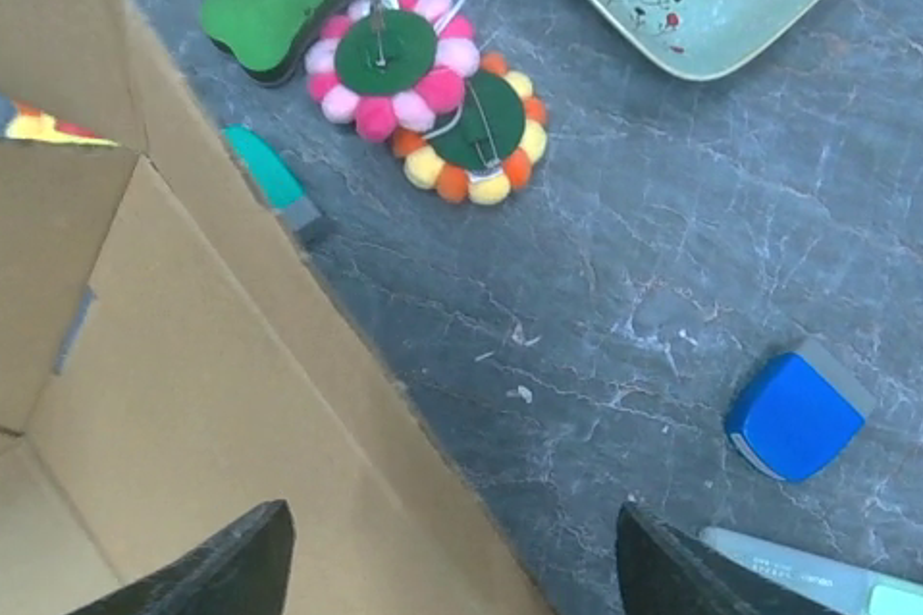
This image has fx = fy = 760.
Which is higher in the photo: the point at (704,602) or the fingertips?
the fingertips
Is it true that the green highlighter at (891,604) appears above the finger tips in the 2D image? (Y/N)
N
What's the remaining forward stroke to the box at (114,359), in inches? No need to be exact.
3
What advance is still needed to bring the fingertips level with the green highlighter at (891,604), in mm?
61
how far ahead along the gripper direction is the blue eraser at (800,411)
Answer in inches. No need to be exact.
5
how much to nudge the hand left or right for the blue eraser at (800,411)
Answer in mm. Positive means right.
142
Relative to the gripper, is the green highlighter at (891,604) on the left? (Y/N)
N
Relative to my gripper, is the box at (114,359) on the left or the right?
left
